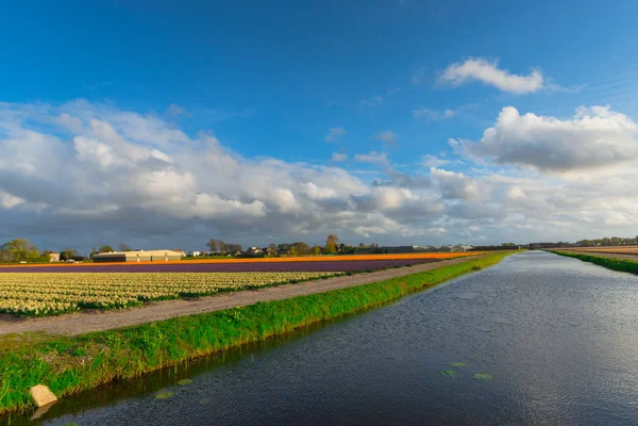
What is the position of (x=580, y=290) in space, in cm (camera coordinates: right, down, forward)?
(2519, 744, 3675)

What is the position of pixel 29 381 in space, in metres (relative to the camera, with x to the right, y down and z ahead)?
(-9.30, 5.41, 12.22)

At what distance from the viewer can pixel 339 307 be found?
28.8 metres

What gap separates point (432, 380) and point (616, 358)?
25.9 feet

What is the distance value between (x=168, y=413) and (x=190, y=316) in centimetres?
1058

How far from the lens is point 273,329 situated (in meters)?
22.1

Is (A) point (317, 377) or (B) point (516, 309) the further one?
(B) point (516, 309)

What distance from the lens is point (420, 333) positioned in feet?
66.4

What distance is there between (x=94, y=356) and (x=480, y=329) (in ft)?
60.0

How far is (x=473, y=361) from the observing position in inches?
589

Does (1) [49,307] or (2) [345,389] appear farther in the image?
(1) [49,307]

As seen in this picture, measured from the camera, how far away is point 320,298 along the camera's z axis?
28.8m

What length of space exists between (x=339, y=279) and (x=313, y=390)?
126 feet

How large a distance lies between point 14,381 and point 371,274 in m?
50.6

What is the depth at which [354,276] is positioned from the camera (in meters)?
55.6

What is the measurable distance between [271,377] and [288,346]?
4841mm

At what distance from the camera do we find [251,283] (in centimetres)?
4478

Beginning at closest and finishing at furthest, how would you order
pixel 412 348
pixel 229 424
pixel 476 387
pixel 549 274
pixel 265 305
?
1. pixel 229 424
2. pixel 476 387
3. pixel 412 348
4. pixel 265 305
5. pixel 549 274

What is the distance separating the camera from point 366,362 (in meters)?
15.4

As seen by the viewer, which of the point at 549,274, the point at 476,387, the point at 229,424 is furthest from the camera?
the point at 549,274

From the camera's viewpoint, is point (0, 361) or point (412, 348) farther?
point (412, 348)

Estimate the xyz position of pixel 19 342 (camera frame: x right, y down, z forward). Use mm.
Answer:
(-12994, 5608, 16531)

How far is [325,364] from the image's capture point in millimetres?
15398
